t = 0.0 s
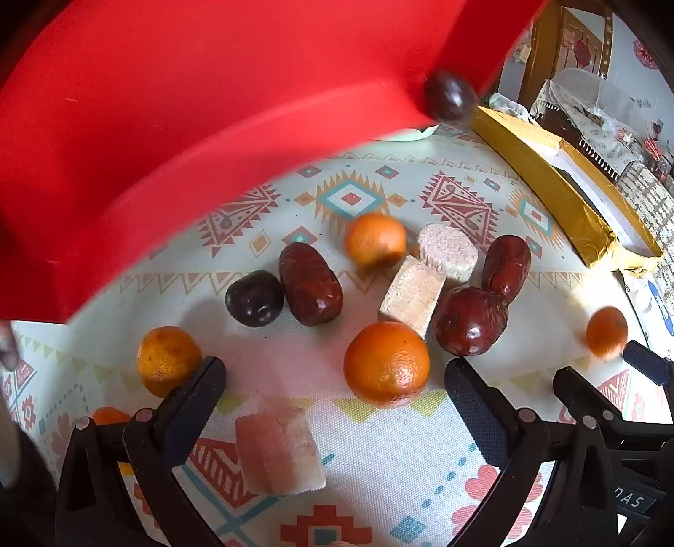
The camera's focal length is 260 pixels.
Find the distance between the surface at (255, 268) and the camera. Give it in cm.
roughly 14.8 centimetres
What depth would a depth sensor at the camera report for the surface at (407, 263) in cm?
roughly 11.0 centimetres
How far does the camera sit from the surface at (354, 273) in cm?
roughly 14.6 centimetres
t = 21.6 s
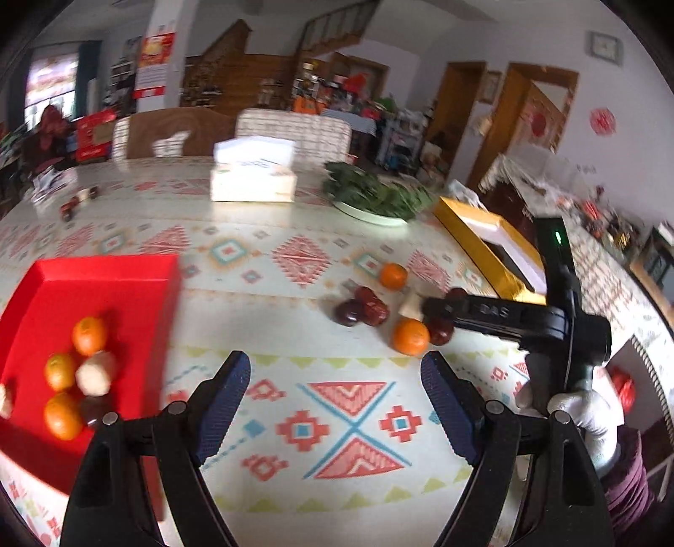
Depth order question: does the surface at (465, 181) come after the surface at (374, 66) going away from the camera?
no
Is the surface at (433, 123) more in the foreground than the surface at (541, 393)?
no
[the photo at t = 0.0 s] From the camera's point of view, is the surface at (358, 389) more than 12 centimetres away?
no
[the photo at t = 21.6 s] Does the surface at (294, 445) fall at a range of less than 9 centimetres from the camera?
no
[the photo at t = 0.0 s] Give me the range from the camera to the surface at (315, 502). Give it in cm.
roughly 7.7 centimetres
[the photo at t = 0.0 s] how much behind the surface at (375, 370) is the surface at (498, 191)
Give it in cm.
roughly 12.3 centimetres
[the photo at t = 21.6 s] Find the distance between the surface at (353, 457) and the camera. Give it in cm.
roughly 15.5 centimetres
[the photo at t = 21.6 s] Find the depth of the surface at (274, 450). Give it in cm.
roughly 14.7 centimetres
